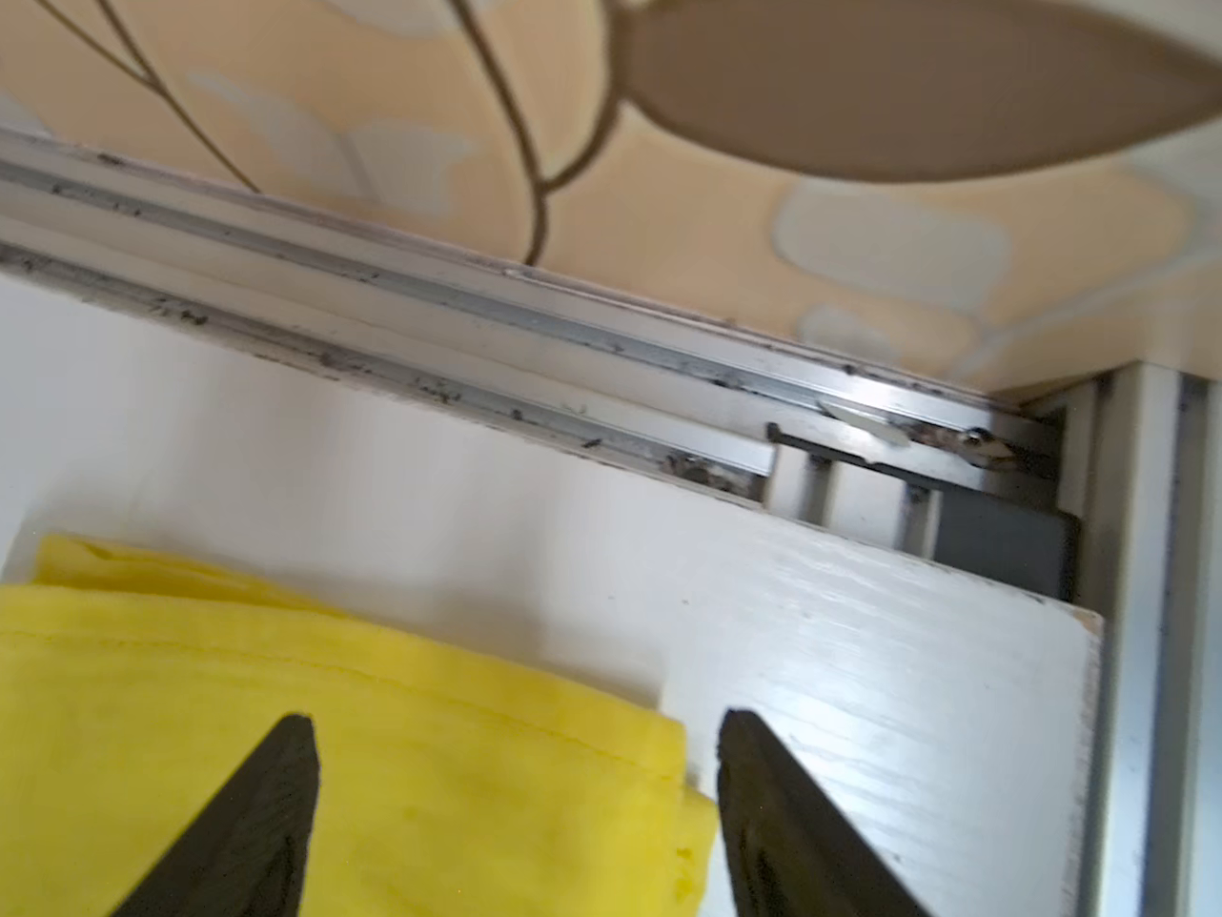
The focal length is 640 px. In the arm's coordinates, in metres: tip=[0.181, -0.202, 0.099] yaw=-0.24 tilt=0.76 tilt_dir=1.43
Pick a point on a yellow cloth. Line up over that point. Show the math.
Yellow cloth: pixel (516, 831)
Spot straight below the gripper: (537, 678)
Error right in the picture ≈ -0.007 m
Error up in the picture ≈ -0.035 m
Picture right, in the arm's axes = (cos(yaw), sin(yaw)) = (cos(-0.24), sin(-0.24)) = (0.971, -0.238)
Picture up, in the arm's axes = (-sin(yaw), cos(yaw)) = (0.238, 0.971)
Move = error right · picture right + error up · picture up = -0.007 · (0.971, -0.238) + (-0.035) · (0.238, 0.971) = (-0.015, -0.032) m
Target = tip + move = (0.181, -0.202) + (-0.015, -0.032) = (0.166, -0.234) m
Length of the move = √((-0.015)² + (-0.032)²) = 0.035 m
Lined up already (within 0.02 m)? 0.035 ≥ 0.02, so no
